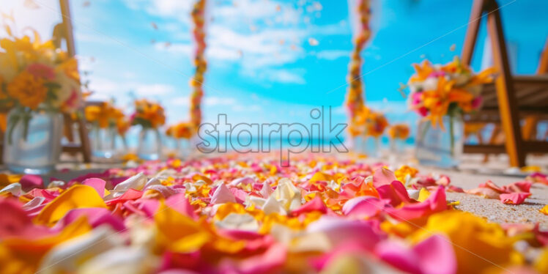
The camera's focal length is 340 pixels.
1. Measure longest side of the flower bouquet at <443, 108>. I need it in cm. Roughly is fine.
It measures roughly 30 cm.
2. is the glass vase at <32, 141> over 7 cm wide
yes
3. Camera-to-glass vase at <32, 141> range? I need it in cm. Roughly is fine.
The depth is 86 cm.
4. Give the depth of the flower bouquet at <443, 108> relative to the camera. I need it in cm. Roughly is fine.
It's roughly 93 cm from the lens.
